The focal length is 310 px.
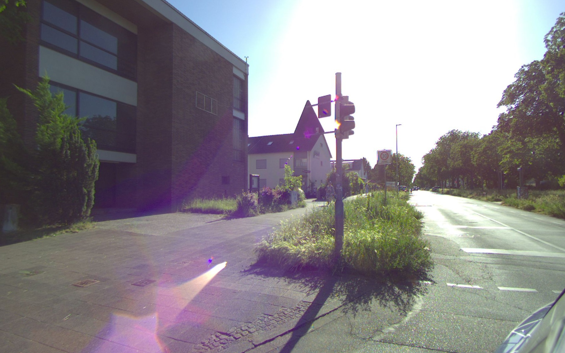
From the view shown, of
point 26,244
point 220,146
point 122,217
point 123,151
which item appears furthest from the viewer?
point 220,146

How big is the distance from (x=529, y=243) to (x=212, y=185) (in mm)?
14976

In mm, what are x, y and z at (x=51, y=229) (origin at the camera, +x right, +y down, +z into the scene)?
(-7007, 1552, 9173)

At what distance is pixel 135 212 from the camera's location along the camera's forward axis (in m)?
14.7

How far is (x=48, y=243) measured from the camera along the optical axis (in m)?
7.87

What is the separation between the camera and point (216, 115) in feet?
63.4

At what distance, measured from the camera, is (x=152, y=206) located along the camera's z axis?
1591 cm

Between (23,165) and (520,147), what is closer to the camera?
(23,165)

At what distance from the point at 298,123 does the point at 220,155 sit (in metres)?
13.7

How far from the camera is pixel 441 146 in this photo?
7061cm

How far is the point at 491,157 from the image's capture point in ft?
120

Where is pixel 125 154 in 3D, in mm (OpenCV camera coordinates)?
(-7820, -1070, 15238)

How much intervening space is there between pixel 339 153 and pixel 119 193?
1435 centimetres

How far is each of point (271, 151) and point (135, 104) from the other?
29.2m

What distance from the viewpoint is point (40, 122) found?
884 cm

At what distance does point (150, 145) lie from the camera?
632 inches

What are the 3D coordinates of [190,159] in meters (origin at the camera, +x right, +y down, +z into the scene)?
(-5.06, -0.89, 16.87)

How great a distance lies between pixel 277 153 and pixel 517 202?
28337 mm

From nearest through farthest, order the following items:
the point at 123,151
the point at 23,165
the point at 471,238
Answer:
the point at 471,238 < the point at 23,165 < the point at 123,151

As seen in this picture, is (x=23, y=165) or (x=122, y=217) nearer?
(x=23, y=165)

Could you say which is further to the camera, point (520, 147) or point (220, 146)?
point (520, 147)

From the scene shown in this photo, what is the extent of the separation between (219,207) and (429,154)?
67863 mm

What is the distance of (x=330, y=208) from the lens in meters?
10.5
